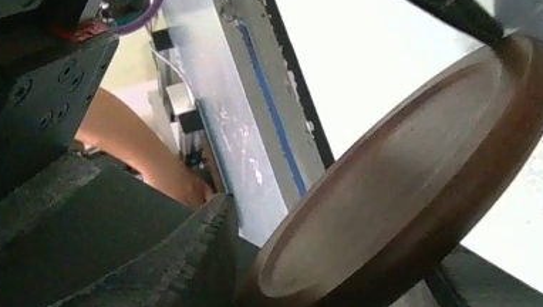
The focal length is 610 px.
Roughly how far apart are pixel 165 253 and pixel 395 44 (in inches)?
4.88

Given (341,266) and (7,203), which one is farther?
(7,203)

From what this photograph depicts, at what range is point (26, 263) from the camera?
13.5 cm

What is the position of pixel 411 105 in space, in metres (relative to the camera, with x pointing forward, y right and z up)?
(0.149, 0.035, 0.012)

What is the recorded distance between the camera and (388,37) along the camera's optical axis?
0.203 metres

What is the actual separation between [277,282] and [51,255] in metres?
0.056

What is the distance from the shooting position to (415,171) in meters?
0.116

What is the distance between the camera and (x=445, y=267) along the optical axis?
0.308 ft

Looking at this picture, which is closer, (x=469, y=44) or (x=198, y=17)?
(x=469, y=44)

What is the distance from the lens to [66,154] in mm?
175

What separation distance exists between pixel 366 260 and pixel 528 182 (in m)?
0.078

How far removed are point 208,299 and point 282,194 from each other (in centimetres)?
33.7

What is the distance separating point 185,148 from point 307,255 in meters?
0.835

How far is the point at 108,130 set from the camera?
39.05 inches

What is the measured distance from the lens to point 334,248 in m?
0.112

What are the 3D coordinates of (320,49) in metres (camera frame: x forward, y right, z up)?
(0.274, 0.023, 0.047)

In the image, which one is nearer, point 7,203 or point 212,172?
point 7,203

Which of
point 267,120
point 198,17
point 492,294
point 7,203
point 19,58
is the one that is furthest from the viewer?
point 198,17

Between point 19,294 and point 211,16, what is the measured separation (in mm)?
398

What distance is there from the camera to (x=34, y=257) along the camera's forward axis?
0.452 feet

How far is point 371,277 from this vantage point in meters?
0.092

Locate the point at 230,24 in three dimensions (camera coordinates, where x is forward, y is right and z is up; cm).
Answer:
(41.3, -2.6, 8.7)

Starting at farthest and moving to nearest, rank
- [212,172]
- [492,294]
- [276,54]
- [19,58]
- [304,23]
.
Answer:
1. [212,172]
2. [276,54]
3. [304,23]
4. [19,58]
5. [492,294]
